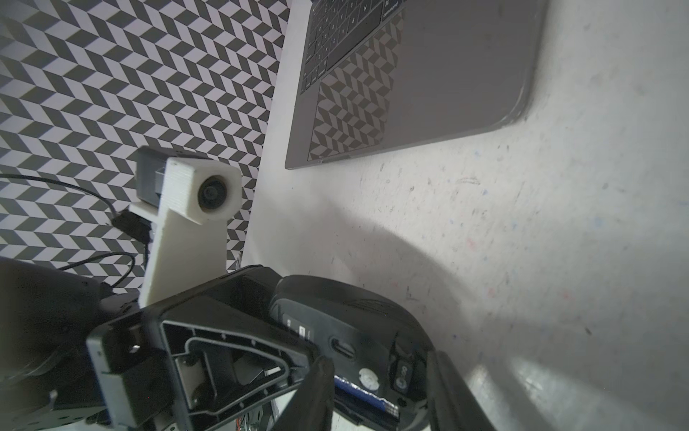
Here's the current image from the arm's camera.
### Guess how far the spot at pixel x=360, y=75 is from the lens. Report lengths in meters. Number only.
0.185

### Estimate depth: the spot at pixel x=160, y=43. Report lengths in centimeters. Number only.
40.0

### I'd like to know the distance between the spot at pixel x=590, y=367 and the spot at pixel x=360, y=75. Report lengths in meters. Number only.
0.195

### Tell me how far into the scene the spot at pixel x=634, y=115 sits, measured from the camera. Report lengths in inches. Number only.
2.7

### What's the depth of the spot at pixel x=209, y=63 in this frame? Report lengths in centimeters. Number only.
44.1

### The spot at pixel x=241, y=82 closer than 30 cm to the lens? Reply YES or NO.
NO

